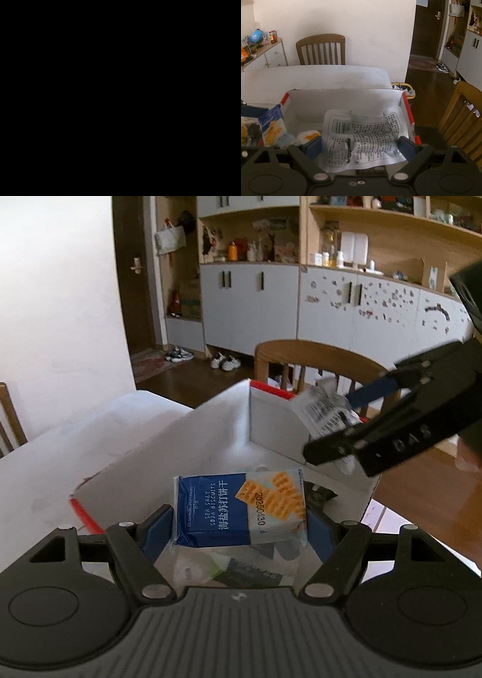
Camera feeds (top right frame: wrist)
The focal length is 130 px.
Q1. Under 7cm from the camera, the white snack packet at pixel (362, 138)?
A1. no

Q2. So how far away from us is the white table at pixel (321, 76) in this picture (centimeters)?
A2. 55.7cm, roughly.

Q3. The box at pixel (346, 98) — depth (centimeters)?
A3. Its depth is about 31.2cm.

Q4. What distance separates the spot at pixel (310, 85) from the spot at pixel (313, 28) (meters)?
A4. It comes to 0.874m.

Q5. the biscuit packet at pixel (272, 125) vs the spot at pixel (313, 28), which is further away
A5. The spot at pixel (313, 28) is the more distant one.

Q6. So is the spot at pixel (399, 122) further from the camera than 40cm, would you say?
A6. no

